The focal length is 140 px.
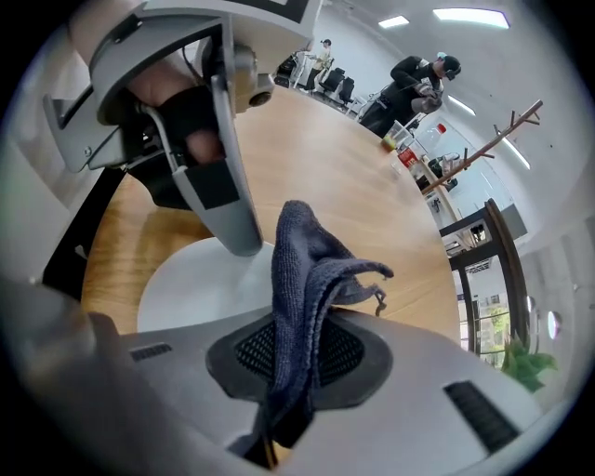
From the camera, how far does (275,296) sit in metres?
0.086

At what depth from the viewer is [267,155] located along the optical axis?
0.181 metres

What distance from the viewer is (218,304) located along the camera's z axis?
3.73 inches

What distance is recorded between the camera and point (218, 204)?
0.062 m

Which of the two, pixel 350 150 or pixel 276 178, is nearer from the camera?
pixel 276 178

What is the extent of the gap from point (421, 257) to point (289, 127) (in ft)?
1.277

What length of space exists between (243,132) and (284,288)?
9.25 inches

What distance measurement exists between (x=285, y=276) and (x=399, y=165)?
0.539 metres

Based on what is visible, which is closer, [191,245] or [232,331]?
[232,331]

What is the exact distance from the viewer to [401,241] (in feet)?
0.769

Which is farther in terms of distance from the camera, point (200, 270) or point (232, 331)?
point (200, 270)

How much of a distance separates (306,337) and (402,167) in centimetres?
56.1

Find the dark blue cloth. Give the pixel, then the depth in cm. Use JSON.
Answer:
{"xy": [300, 271], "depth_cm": 9.0}

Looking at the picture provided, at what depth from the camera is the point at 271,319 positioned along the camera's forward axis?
0.265ft

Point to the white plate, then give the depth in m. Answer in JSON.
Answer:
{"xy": [191, 278], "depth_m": 0.089}

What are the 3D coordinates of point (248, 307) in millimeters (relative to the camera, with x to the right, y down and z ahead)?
(-42, 57, 103)

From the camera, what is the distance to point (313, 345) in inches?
3.03

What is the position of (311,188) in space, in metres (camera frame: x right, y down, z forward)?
(0.016, -0.067, 0.189)

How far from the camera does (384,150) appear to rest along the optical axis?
46.6cm
